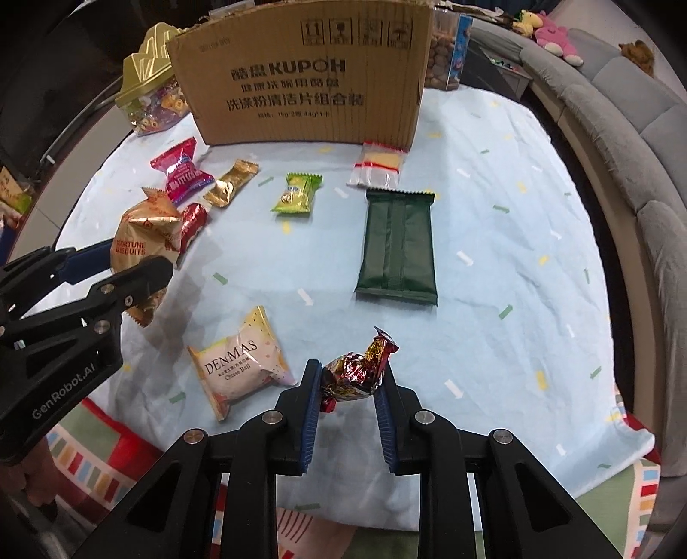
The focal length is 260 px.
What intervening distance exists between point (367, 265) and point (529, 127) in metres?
0.353

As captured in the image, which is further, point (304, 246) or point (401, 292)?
point (304, 246)

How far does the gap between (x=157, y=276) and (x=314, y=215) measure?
0.123 meters

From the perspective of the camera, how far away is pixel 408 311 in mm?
166

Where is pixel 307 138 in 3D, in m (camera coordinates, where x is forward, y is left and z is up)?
(0.230, 0.040, 0.157)

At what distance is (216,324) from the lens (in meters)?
0.167

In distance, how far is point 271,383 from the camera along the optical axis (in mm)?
149

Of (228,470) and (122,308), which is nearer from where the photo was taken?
(228,470)

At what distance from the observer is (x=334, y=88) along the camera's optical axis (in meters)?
0.172

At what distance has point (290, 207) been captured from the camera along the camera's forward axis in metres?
0.192

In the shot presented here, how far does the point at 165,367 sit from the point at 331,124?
247 mm

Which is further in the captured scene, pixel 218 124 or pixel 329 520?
pixel 218 124

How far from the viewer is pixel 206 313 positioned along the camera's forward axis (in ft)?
0.557

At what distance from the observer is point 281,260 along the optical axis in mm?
183

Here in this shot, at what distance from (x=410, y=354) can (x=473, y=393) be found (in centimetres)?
4.9

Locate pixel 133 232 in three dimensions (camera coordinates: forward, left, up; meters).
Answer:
(0.102, 0.111, 0.033)

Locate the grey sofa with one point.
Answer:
[636, 142]

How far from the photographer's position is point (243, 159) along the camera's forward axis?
0.230 m
